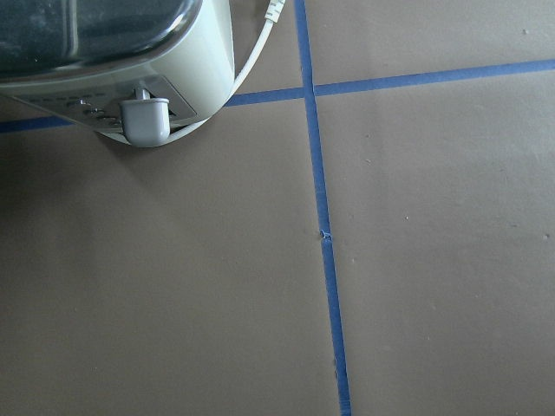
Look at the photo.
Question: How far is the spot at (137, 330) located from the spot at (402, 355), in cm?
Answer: 24.4 cm

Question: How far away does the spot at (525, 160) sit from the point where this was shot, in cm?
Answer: Estimated at 37.0 cm.

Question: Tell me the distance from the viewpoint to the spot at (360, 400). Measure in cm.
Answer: Roughly 37.2 cm.

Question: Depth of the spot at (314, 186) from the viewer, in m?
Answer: Roughly 0.368 m.

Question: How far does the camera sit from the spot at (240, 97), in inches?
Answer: 14.4 in from the camera.

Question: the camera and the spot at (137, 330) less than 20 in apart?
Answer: yes

